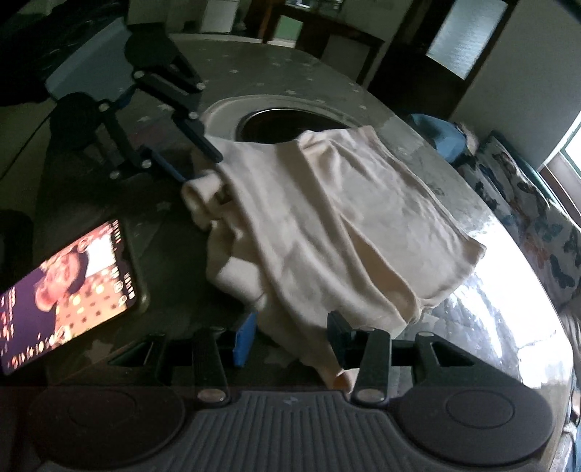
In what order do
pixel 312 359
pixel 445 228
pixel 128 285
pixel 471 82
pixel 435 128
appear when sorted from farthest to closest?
pixel 471 82 → pixel 435 128 → pixel 445 228 → pixel 312 359 → pixel 128 285

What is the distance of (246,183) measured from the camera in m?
0.23

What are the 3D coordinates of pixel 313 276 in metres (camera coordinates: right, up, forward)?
(0.016, -0.018, 0.198)

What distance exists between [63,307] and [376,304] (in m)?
0.21

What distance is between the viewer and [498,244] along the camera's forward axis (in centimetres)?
38.4

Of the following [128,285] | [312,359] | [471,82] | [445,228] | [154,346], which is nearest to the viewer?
[154,346]

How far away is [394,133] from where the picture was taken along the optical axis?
0.49 m

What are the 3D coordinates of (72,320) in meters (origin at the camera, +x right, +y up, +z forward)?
(-0.139, -0.043, 0.124)

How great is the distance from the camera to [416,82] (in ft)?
6.38

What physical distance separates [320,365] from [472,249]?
287 mm

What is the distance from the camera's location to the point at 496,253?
36.2 cm

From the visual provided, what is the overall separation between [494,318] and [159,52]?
0.47 meters

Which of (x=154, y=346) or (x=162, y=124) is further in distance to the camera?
(x=162, y=124)

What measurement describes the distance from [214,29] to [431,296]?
15.447 feet

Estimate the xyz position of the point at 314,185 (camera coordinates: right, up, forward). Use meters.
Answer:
(0.022, 0.066, 0.259)

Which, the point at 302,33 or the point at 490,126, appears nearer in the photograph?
the point at 490,126

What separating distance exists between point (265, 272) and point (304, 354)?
64 millimetres

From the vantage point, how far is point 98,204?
194 millimetres

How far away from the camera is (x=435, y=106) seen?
71.80 inches

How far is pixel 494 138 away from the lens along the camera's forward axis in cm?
131.2

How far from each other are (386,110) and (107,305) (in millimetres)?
689

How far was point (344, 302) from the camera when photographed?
0.570 feet

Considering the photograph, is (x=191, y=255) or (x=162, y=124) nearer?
(x=191, y=255)
